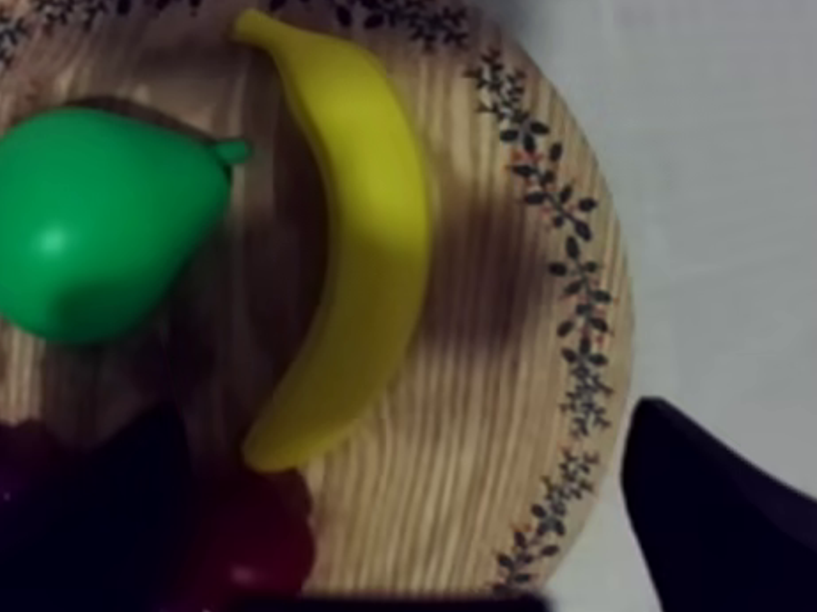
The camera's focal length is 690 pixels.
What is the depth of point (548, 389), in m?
0.255
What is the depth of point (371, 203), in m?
0.198
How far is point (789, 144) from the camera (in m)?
0.289
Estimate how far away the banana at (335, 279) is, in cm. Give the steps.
Actual size ≈ 12.5 cm
Endpoints: (330, 37), (340, 442)
Size in pixels = √((340 - 330)² + (442 - 37)²) = 405 px
Distance from the camera = focal length · actual size / size in pixels = 690 · 12.5 / 405 = 21.3 cm
